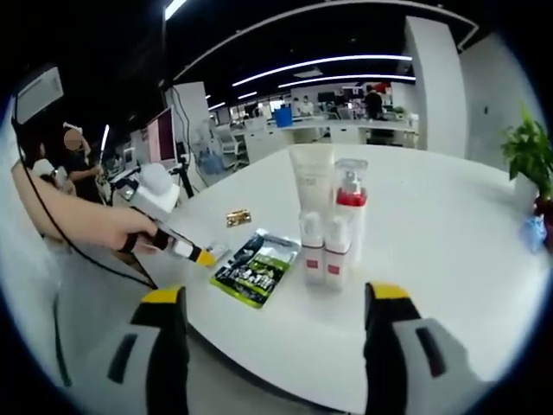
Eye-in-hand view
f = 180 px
The range from the camera to the dark green-printed sachet seen at x=257, y=268 is twelve inches.
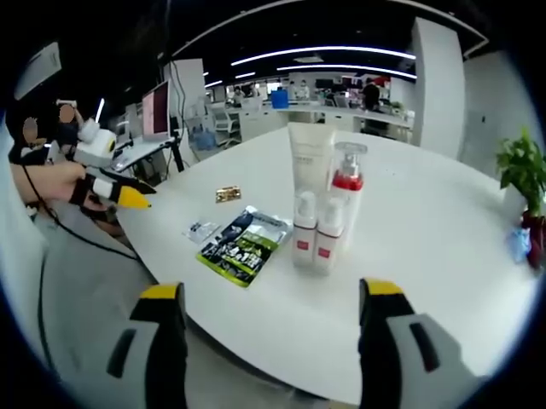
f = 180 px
The range from the camera to the spot at x=318, y=65 is one hundred sixty-eight inches.
